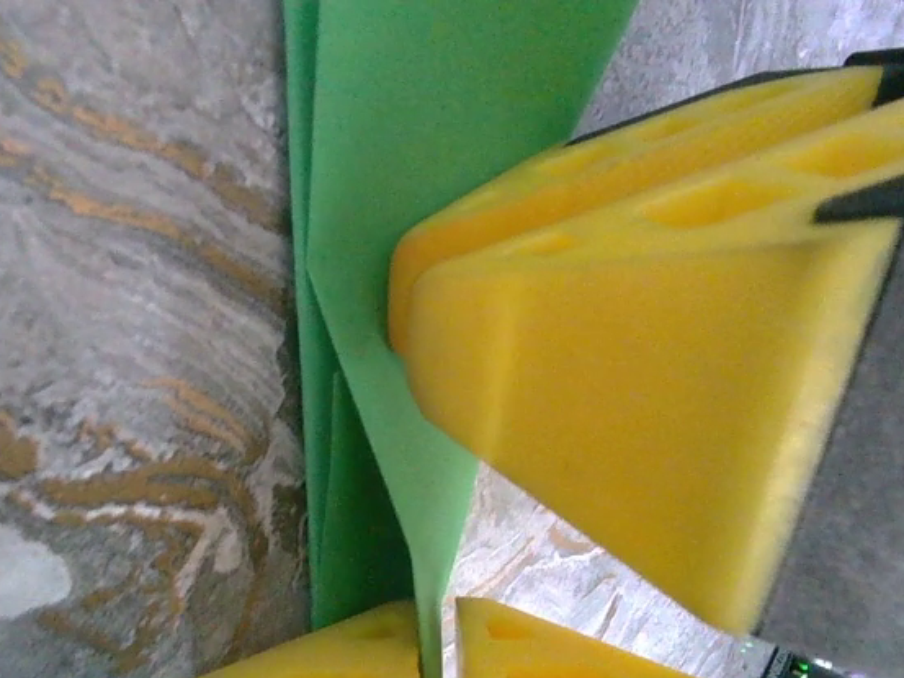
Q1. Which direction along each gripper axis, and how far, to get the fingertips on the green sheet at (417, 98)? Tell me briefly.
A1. Approximately 0.1 inches to the left, 2.8 inches up and 0.6 inches forward.

